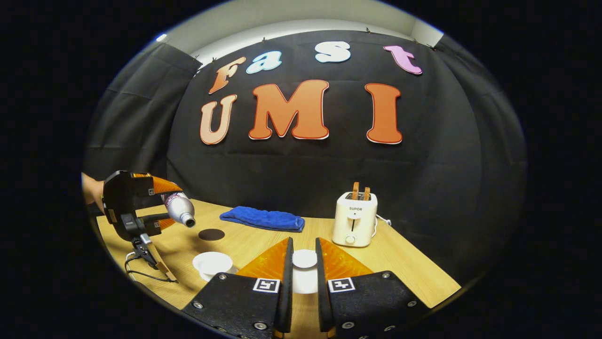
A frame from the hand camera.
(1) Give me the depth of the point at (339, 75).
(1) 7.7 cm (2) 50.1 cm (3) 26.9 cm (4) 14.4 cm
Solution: 2
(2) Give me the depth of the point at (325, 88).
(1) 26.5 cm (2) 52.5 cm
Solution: 2
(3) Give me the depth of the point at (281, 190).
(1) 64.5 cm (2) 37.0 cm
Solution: 1
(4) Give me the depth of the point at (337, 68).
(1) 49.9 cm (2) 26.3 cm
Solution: 1
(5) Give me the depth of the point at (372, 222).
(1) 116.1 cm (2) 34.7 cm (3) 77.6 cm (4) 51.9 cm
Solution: 2
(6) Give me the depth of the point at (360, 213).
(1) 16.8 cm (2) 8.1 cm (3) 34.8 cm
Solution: 3
